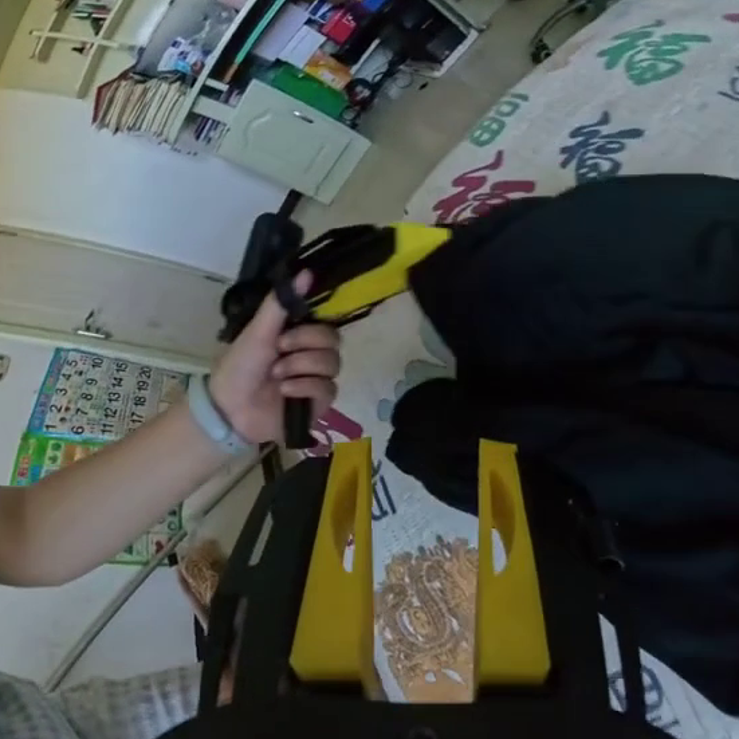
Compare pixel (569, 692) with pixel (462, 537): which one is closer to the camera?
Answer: pixel (569, 692)
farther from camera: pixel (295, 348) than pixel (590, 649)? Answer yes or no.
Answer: Yes.
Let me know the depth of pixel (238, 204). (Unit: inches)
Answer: 78.6
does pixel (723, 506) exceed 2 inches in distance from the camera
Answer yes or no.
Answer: Yes.
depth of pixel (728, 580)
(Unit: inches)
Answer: 3.6
